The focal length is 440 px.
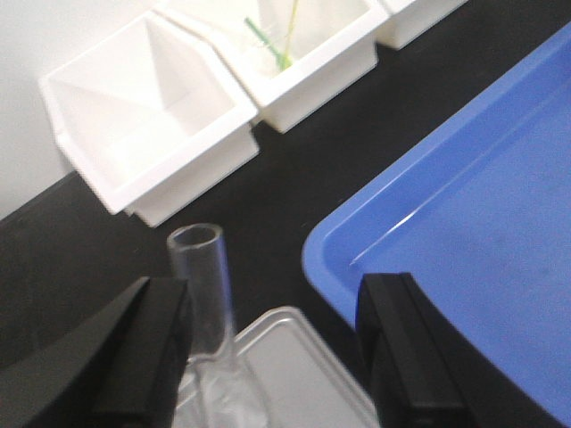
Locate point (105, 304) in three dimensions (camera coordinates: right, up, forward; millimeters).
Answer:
(-150, -93, 387)

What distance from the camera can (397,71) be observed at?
1.454 ft

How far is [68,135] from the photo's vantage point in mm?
376

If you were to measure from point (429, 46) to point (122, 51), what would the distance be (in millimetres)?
343

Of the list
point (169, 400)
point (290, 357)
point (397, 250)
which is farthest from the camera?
point (397, 250)

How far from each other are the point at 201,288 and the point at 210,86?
1.017 ft

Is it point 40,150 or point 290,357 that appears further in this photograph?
point 40,150

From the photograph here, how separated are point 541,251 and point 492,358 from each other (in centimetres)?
7.3

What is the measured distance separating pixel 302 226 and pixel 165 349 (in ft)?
0.883

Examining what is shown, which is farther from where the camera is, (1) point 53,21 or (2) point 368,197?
(1) point 53,21

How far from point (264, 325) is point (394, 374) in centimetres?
23.0

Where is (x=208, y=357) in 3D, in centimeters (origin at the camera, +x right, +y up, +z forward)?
(-2.8, -6.4, 17.9)

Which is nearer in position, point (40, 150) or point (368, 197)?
point (368, 197)

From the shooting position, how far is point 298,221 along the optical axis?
35.9 centimetres

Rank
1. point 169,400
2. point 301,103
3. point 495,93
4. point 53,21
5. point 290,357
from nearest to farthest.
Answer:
point 169,400, point 290,357, point 495,93, point 301,103, point 53,21

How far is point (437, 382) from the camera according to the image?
2.97 inches

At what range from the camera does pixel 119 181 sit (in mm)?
434

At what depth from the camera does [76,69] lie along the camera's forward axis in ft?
1.671

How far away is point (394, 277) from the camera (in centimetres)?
10.9

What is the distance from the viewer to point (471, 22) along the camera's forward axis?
1.478ft

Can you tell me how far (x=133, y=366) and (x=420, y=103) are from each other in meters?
0.370

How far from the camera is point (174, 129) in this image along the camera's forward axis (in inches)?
21.06

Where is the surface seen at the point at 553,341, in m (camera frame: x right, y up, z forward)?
(0.143, -0.075, 0.232)
